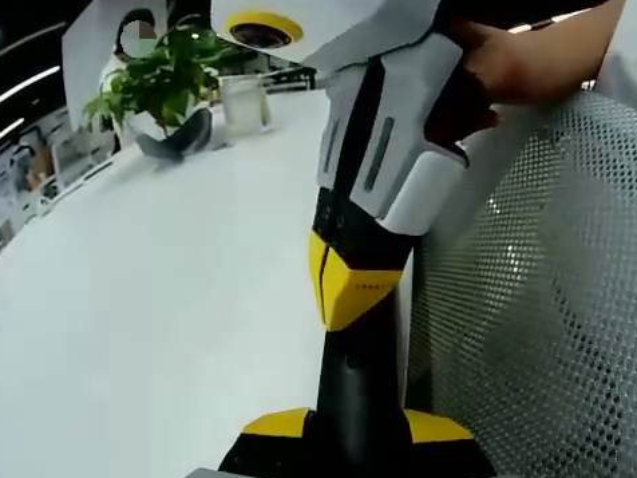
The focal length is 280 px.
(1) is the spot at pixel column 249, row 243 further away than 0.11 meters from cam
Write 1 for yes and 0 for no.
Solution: 1
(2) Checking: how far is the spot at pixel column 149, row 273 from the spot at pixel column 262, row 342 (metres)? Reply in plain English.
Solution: Around 0.149 meters, point to point.
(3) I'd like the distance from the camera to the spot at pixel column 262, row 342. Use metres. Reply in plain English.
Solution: 0.163 meters or so.
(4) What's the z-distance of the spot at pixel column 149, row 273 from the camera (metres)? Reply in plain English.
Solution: Its depth is about 0.233 meters.
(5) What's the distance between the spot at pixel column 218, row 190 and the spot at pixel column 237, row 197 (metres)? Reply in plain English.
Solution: Around 0.047 meters, point to point.
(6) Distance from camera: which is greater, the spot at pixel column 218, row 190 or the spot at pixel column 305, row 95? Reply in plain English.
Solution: The spot at pixel column 305, row 95 is the more distant one.
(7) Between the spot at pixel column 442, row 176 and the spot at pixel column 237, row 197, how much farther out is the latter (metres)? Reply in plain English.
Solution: Depth difference is 0.251 meters.
